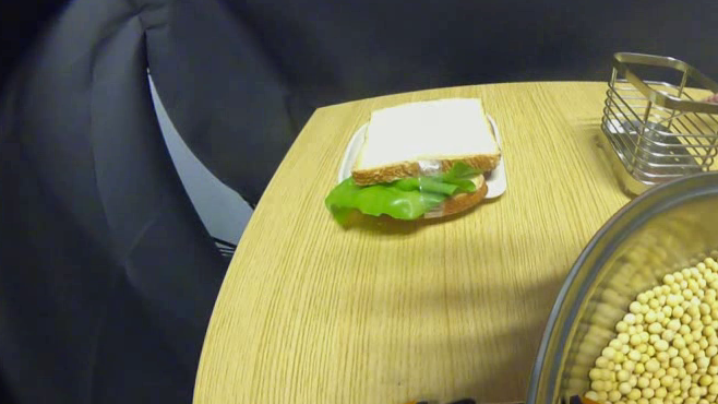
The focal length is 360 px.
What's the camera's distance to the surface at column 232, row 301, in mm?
269
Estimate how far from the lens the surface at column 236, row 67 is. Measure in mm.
562
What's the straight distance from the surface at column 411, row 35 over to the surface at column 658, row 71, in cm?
37.4
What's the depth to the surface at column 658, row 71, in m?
0.343
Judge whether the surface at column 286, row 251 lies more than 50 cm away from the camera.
no
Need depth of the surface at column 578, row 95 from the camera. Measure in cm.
34.1
